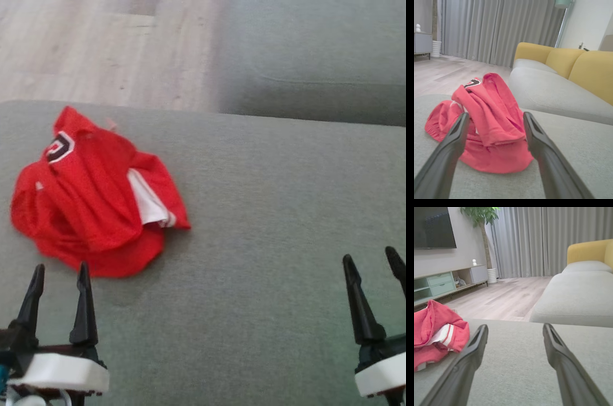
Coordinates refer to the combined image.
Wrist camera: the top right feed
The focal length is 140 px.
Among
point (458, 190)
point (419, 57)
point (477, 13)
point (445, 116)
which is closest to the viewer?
point (458, 190)

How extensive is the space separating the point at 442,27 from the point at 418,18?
0.95 m

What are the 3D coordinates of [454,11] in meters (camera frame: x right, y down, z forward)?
(-1.462, -2.195, 3.202)

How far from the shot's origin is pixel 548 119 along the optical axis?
16.43 inches

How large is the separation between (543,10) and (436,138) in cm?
384.2

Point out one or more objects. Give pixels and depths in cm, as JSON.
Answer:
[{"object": "garment", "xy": [487, 121], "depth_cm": 19.9}]

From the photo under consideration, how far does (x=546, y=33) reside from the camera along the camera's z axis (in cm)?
346.7

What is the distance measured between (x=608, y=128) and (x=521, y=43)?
8.953 feet

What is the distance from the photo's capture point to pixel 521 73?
1256 millimetres

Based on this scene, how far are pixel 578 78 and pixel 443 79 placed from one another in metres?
1.58

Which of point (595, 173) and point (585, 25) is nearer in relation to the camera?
point (595, 173)

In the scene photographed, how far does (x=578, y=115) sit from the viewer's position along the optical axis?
26.44 inches

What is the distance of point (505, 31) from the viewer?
11.211ft

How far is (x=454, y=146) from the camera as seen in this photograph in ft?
0.23

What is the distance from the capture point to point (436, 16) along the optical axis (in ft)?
8.72

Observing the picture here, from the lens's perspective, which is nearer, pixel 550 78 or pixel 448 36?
pixel 550 78

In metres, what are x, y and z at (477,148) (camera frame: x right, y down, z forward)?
(-0.057, 0.080, 0.209)

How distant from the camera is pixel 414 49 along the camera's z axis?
206.1 centimetres
